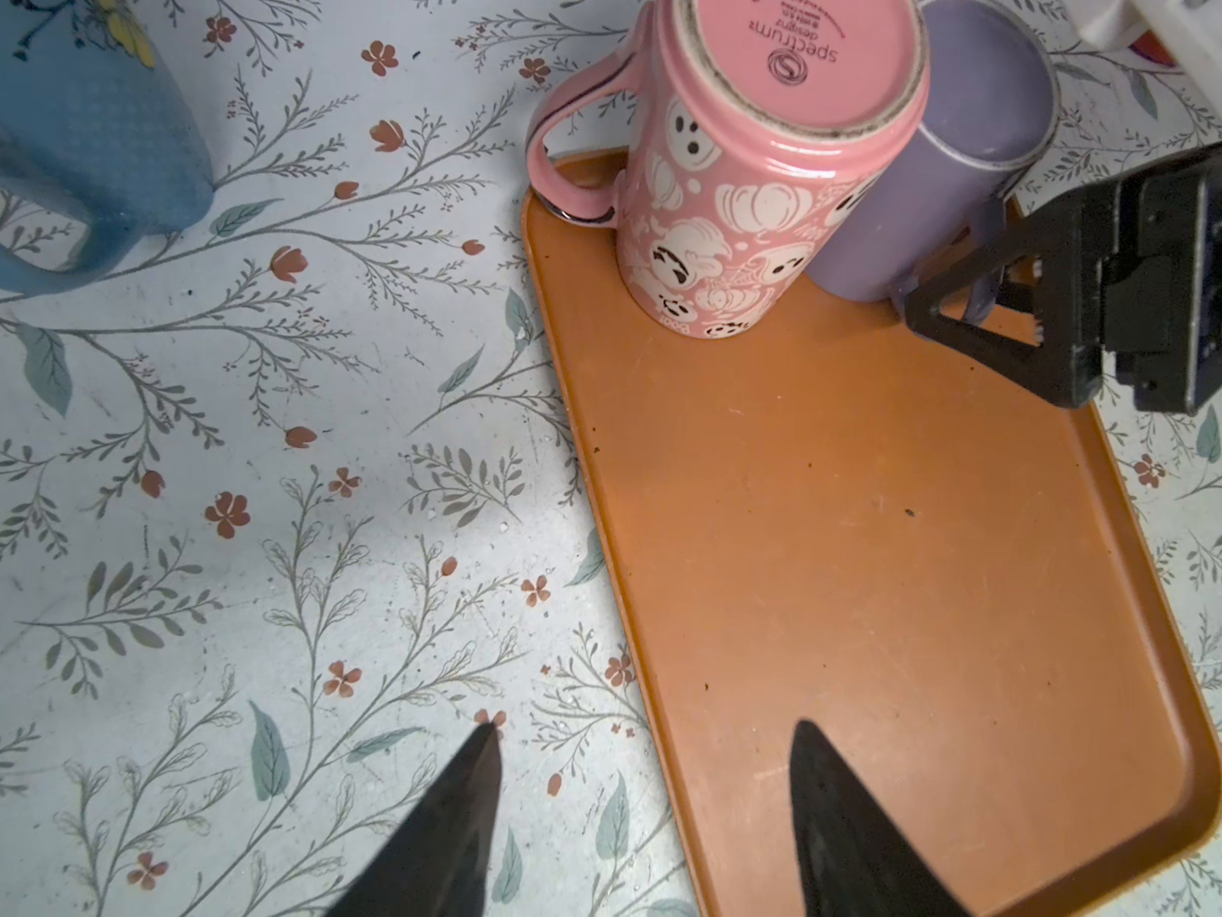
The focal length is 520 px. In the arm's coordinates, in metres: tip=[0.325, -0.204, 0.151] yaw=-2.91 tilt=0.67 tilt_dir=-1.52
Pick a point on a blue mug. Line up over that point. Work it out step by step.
Blue mug: pixel (53, 144)
Spot straight below the gripper: (594, 647)
Offset right in the image ≈ -0.178 m
Offset up in the image ≈ 0.158 m
Image right, in the arm's axes = (cos(yaw), sin(yaw)) = (cos(-2.91), sin(-2.91)) = (-0.973, -0.230)
Image up, in the arm's axes = (-sin(yaw), cos(yaw)) = (0.230, -0.973)
Move = offset right × image right + offset up × image up = -0.178 × (-0.973, -0.230) + 0.158 × (0.230, -0.973) = (0.210, -0.113) m
Target = tip + move = (0.325, -0.204) + (0.210, -0.113) = (0.535, -0.317) m
Distance to move = √(0.210² + (-0.113)²) = 0.238 m
Lined up already (within 0.02 m)? 0.238 ≥ 0.02, so no
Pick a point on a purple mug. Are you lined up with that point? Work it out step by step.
Purple mug: pixel (974, 104)
Spot straight below the gripper: (594, 647)
Offset right in the image ≈ 0.135 m
Offset up in the image ≈ 0.191 m
Image right, in the arm's axes = (cos(yaw), sin(yaw)) = (cos(-2.91), sin(-2.91)) = (-0.973, -0.230)
Image up, in the arm's axes = (-sin(yaw), cos(yaw)) = (0.230, -0.973)
Move = offset right × image right + offset up × image up = 0.135 × (-0.973, -0.230) + 0.191 × (0.230, -0.973) = (-0.087, -0.217) m
Target = tip + move = (0.325, -0.204) + (-0.087, -0.217) = (0.238, -0.421) m
Distance to move = √((-0.087)² + (-0.217)²) = 0.234 m
Lined up (within 0.02 m)? 0.234 ≥ 0.02, so no
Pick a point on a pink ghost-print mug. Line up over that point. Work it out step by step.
Pink ghost-print mug: pixel (767, 174)
Spot straight below the gripper: (594, 647)
Offset right in the image ≈ 0.040 m
Offset up in the image ≈ 0.132 m
Image right, in the arm's axes = (cos(yaw), sin(yaw)) = (cos(-2.91), sin(-2.91)) = (-0.973, -0.230)
Image up, in the arm's axes = (-sin(yaw), cos(yaw)) = (0.230, -0.973)
Move = offset right × image right + offset up × image up = 0.040 × (-0.973, -0.230) + 0.132 × (0.230, -0.973) = (-0.009, -0.138) m
Target = tip + move = (0.325, -0.204) + (-0.009, -0.138) = (0.316, -0.342) m
Distance to move = √((-0.009)² + (-0.138)²) = 0.138 m
Lined up already (within 0.02 m)? 0.138 ≥ 0.02, so no
